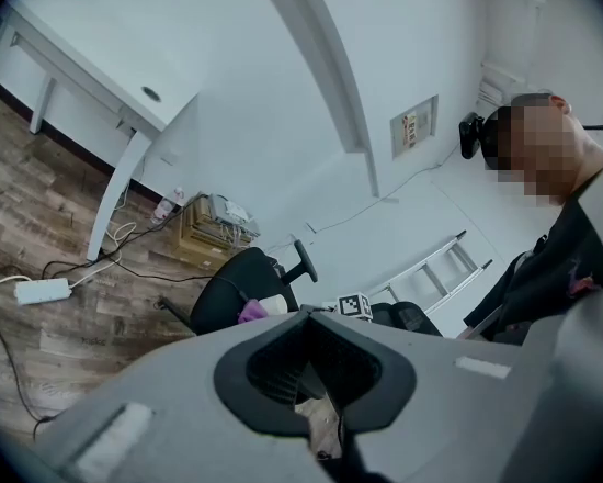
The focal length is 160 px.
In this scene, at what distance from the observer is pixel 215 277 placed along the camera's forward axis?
0.499 m

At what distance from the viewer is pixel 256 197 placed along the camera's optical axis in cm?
121.5

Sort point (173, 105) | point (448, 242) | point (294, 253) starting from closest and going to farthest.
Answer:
point (173, 105), point (448, 242), point (294, 253)

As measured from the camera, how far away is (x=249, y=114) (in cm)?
74.4

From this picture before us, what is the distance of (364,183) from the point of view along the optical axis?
1.545m

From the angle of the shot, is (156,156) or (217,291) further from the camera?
(156,156)

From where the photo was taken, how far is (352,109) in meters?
0.867

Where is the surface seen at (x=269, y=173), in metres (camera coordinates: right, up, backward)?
(-0.230, 0.476, -1.105)

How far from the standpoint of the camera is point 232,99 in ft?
2.113

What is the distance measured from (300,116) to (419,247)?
1.459 metres

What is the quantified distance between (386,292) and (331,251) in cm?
64.8

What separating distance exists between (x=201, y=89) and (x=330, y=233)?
5.113ft

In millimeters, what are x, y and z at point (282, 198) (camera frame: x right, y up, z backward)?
(-157, 353, -1316)

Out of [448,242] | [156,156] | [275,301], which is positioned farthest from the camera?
[448,242]

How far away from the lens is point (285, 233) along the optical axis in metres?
1.628

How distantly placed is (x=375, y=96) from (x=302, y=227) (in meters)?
1.264

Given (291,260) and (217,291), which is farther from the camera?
(291,260)

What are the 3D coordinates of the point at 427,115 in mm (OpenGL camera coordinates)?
(1034, 1018, -941)

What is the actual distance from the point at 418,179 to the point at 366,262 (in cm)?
109.7

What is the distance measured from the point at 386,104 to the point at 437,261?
133.6 centimetres

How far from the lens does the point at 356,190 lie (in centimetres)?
158.3

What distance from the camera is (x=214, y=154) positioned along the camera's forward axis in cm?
84.7

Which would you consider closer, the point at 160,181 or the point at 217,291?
the point at 217,291
